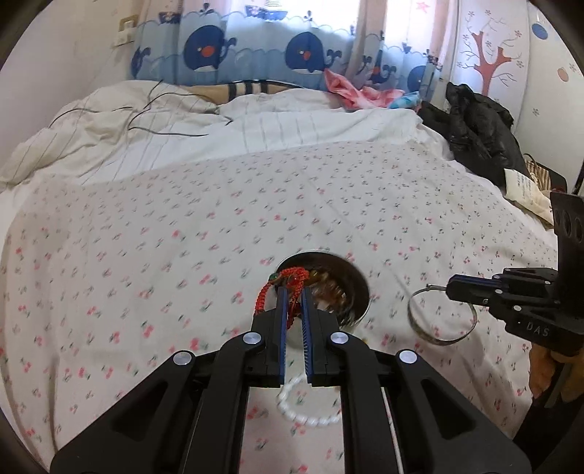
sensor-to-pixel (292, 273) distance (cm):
16.0
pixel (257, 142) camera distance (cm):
57.3
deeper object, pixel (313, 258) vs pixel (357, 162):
pixel (357, 162)
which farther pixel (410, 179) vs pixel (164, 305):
pixel (410, 179)
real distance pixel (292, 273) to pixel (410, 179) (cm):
45.7
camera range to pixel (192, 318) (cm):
20.8
